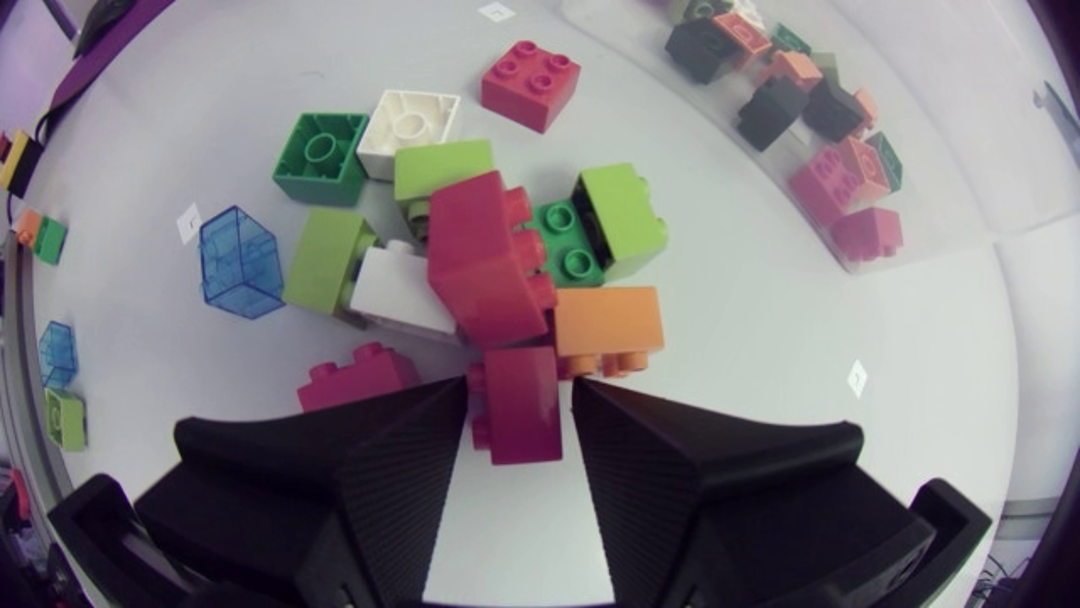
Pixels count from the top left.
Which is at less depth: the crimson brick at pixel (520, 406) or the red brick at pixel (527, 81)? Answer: The crimson brick is closer.
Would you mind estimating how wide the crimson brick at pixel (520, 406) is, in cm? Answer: Looks like 1.8 cm.
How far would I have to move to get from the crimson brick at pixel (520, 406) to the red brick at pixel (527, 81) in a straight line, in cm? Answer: I get 12.2 cm.
